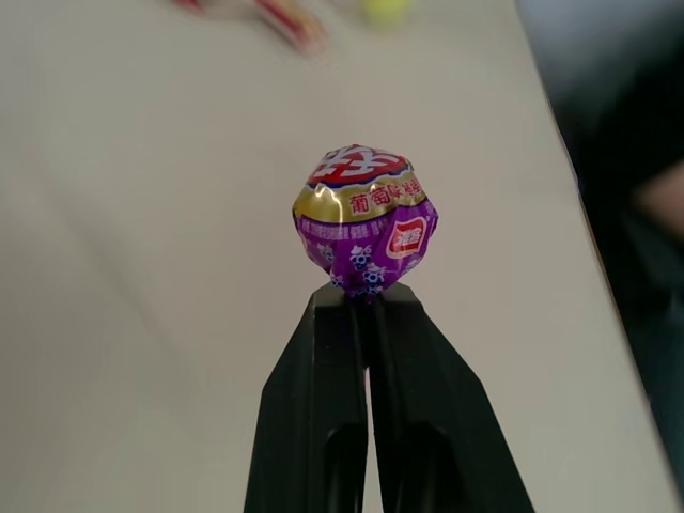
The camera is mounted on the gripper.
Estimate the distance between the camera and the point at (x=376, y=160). 9.2 cm
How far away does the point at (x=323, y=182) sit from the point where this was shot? 8.7 cm
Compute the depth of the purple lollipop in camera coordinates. 8.2 cm
